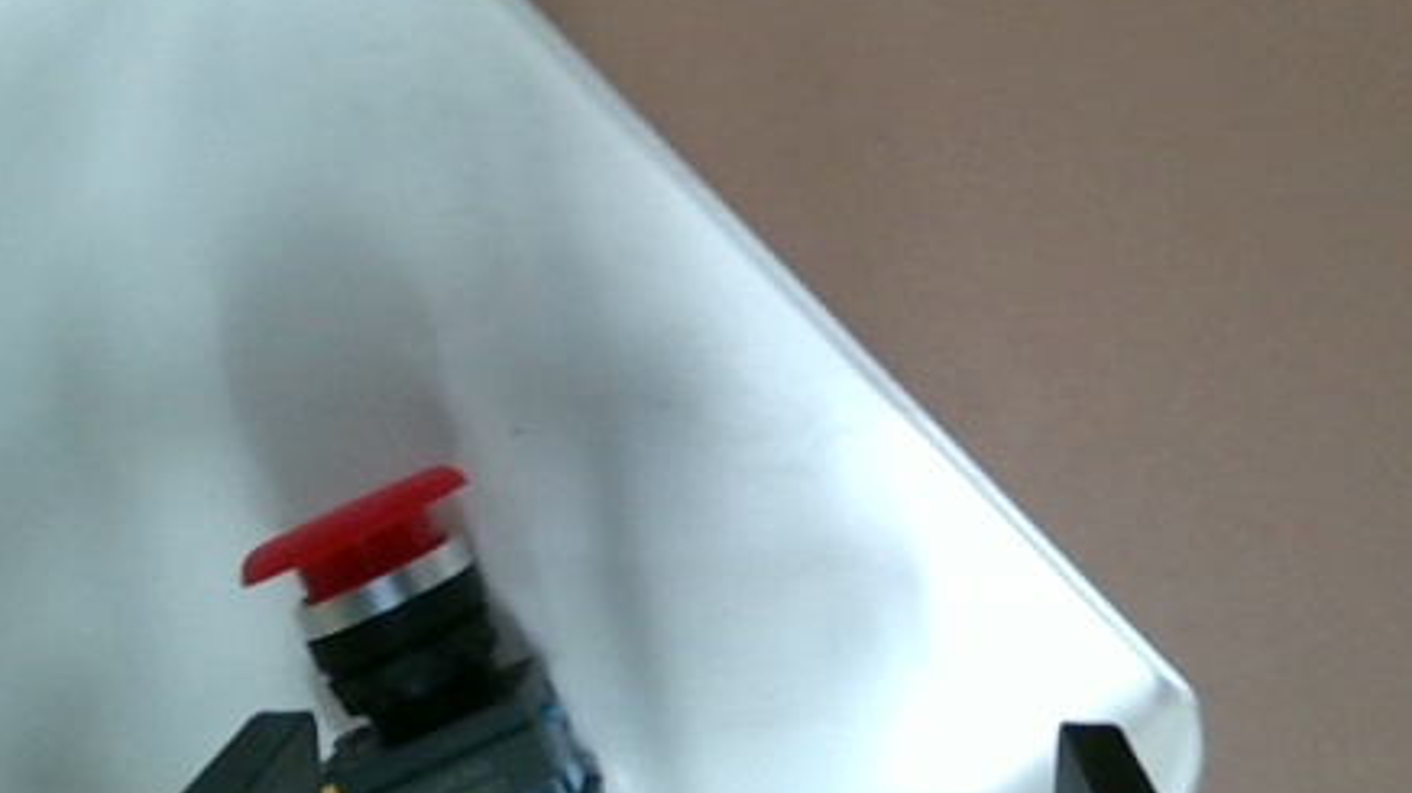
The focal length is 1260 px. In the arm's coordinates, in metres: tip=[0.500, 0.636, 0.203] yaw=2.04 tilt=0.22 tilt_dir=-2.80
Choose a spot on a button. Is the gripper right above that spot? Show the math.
Button: at (425, 729)
Where the gripper would land: (711, 650)
Error right in the image ≈ -0.047 m
Error up in the image ≈ -0.007 m
Image right, in the arm's axes = (cos(yaw), sin(yaw)) = (cos(2.04), sin(2.04)) = (-0.452, 0.892)
Image up, in the arm's axes = (-sin(yaw), cos(yaw)) = (-0.892, -0.452)
Move = error right · image right + error up · image up = -0.047 · (-0.452, 0.892) + (-0.007) · (-0.892, -0.452) = (0.027, -0.039) m
Target = tip + move = (0.500, 0.636) + (0.027, -0.039) = (0.527, 0.597) m
Length of the move = √(0.027² + (-0.039)²) = 0.047 m
Lined up (within 0.02 m)? 0.047 ≥ 0.02, so no
